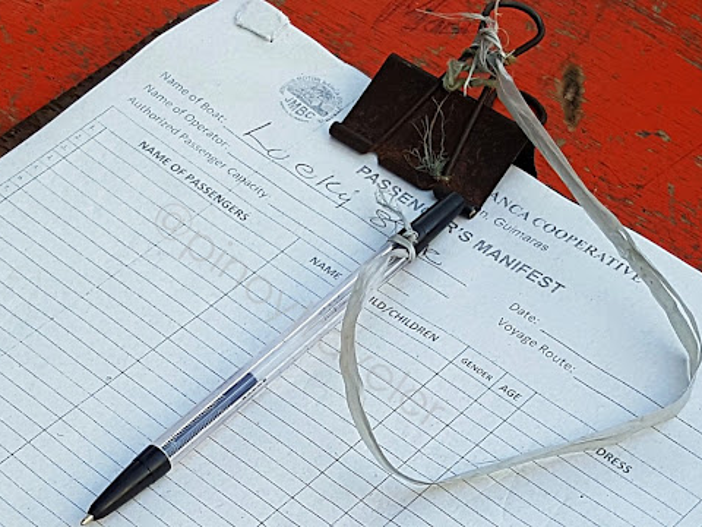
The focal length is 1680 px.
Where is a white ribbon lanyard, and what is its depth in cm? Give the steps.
Position in the image: (598, 217)
Opposite edges: (493, 19), (493, 472)
Apparent size = 472 - 19 = 453 px
Actual size: about 12.9 cm
Depth = focal length * actual size / apparent size = 1680 * 12.9 / 453 = 47.8 cm
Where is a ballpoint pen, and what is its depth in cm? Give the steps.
Position in the image: (258, 371)
Opposite edges: (82, 523), (462, 198)
Apparent size = sqrt((462 - 82)^2 + (523 - 198)^2) = 500 px
Actual size: about 13.4 cm
Depth = focal length * actual size / apparent size = 1680 * 13.4 / 500 = 45.0 cm
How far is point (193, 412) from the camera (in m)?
0.45
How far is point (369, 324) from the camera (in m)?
0.47
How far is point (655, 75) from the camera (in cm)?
55.3
